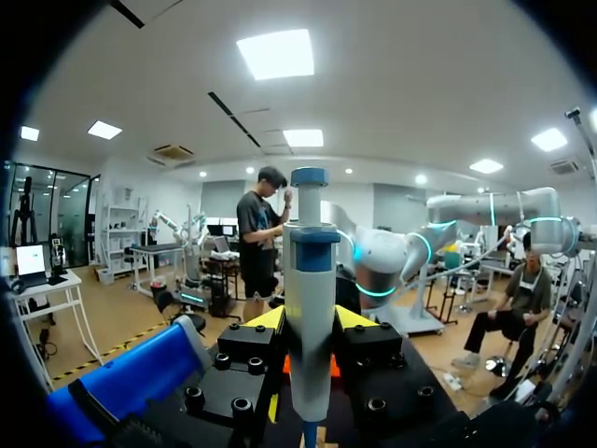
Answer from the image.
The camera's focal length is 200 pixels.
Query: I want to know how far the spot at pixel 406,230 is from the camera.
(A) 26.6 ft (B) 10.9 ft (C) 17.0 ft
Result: (C) 17.0 ft
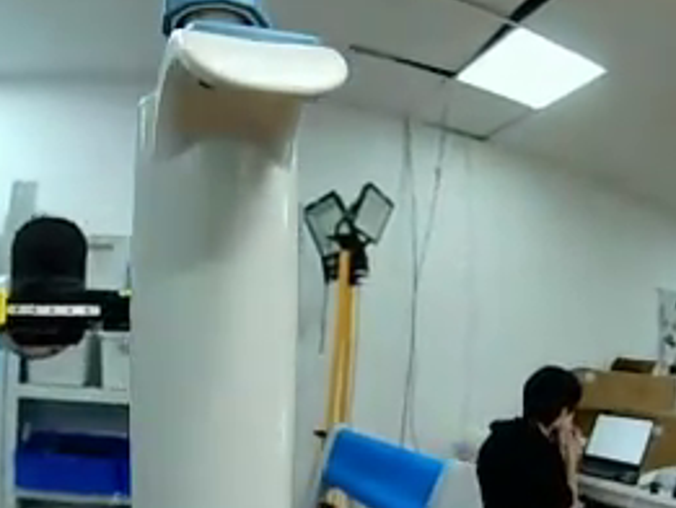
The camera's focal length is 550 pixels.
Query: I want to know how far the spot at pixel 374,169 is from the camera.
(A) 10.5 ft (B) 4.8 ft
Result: (A) 10.5 ft
